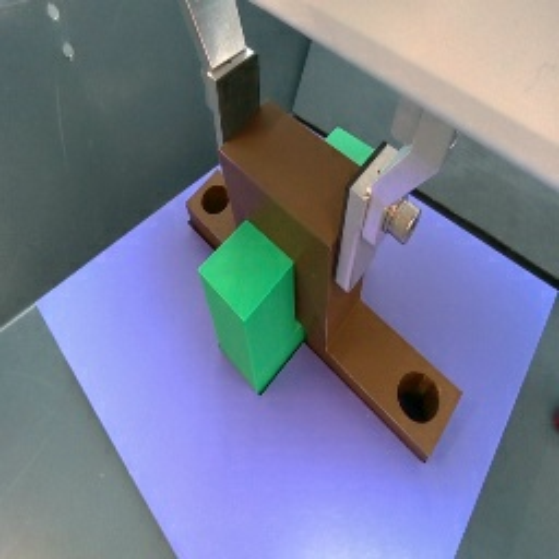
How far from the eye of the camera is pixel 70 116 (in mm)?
258

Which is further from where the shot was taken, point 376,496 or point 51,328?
point 51,328

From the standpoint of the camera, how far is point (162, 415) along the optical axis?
17.1cm

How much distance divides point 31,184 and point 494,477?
1.153ft

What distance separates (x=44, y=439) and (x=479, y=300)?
0.926 ft

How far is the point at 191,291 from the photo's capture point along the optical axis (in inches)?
8.30

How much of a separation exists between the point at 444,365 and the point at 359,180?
11.8 centimetres

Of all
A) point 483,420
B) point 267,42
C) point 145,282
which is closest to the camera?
point 483,420

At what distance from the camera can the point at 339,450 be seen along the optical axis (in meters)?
0.163

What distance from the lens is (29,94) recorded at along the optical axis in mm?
238

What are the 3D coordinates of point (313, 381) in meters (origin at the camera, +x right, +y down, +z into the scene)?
(0.021, 0.041, 0.181)

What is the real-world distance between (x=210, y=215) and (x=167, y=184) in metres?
0.129

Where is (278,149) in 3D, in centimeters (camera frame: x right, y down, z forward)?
(0.2, -4.1, 14.2)

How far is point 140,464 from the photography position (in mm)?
159

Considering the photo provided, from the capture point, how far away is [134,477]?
156mm

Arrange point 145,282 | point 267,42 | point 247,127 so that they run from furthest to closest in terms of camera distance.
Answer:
point 267,42, point 145,282, point 247,127

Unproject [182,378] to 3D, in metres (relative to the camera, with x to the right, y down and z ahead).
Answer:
(-0.048, 0.040, 0.181)

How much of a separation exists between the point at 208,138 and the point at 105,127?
10.2cm

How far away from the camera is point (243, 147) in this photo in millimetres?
144

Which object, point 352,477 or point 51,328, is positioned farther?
point 51,328

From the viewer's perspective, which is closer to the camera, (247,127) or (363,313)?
(247,127)

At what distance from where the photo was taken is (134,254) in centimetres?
22.6

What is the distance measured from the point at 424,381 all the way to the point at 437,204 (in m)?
0.203
